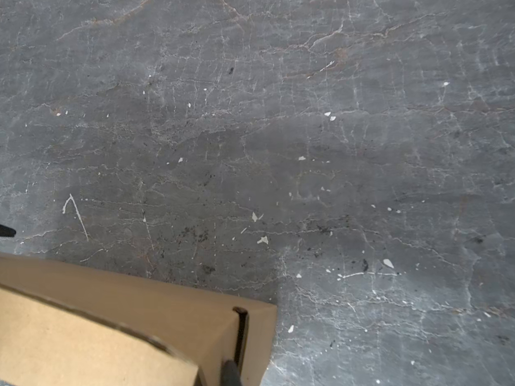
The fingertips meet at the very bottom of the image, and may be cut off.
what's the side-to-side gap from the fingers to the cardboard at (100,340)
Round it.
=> Left 4 cm
